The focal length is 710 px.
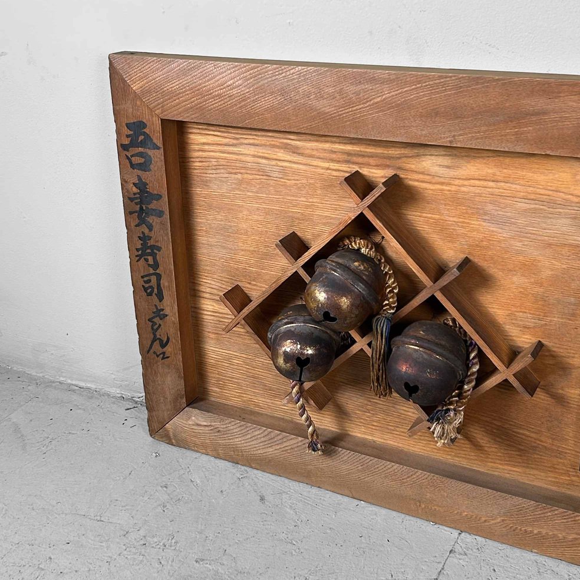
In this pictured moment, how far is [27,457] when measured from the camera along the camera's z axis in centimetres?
108

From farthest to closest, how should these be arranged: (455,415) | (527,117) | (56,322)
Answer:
(56,322) > (455,415) > (527,117)

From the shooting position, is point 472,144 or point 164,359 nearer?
point 472,144

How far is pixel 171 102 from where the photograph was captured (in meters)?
0.92

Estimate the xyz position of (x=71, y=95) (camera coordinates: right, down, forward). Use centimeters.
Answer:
(-32, -29, 104)

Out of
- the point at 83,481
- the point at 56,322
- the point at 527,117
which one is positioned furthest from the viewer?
the point at 56,322

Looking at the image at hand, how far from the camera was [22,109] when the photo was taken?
1095mm

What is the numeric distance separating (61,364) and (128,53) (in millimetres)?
598

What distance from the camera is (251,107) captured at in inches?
34.3

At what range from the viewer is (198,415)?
3.55 ft

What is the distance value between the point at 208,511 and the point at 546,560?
1.45 ft

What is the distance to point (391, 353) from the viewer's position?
33.3 inches

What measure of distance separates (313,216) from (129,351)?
18.3 inches

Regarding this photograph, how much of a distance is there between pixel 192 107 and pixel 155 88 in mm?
58

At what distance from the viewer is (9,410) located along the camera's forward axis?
1203 millimetres

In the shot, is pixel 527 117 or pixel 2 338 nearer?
pixel 527 117

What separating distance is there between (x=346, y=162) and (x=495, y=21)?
23 centimetres

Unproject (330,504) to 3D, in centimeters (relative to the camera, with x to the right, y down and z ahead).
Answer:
(6, 30, 98)

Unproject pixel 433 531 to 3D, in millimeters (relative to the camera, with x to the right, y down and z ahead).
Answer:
(189, 318, 932)

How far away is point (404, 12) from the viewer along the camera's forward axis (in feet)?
2.61

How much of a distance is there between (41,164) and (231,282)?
1.23 ft

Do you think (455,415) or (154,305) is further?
(154,305)

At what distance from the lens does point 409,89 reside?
77 cm
